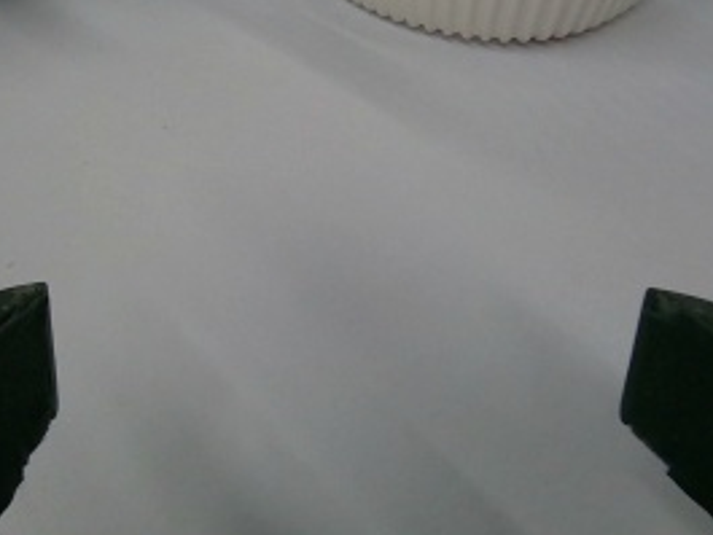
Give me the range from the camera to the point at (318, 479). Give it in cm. I'd estimate 12.8 centimetres.
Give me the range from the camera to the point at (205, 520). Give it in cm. I'd estimate 12.2 centimetres.
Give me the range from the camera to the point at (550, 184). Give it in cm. I'd estimate 18.6 centimetres.
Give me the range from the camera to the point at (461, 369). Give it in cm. I'd estimate 14.6 centimetres.
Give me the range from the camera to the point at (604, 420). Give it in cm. I'd estimate 13.8 centimetres.
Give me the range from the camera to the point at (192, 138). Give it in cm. I'd estimate 19.9 centimetres.
